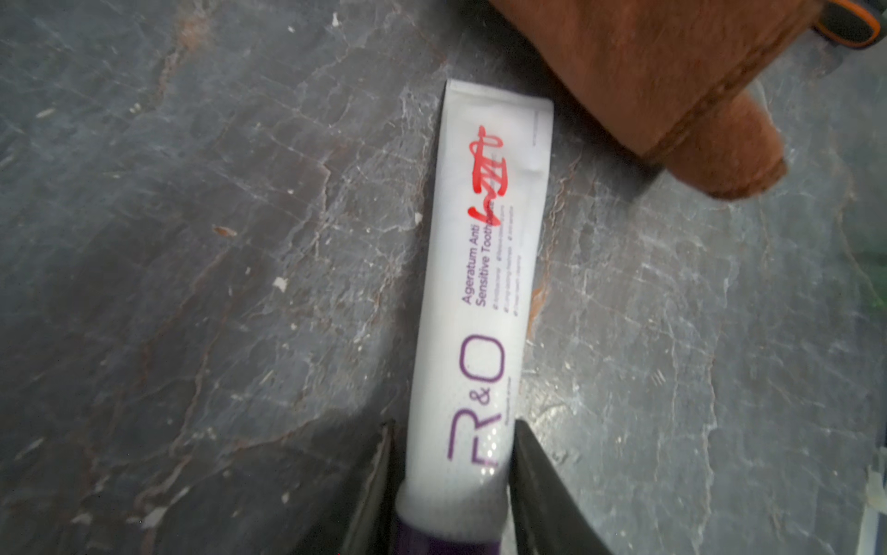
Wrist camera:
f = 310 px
Input: For the part of the brown cloth at (657, 62) to be kept by the crop, which half of the frame should be trimmed off, right or left?
Output: Left.
Input: Say the brown cloth at (657, 62) is blown rightward. Does it drift toward the edge or the middle of the image?
Output: The edge.
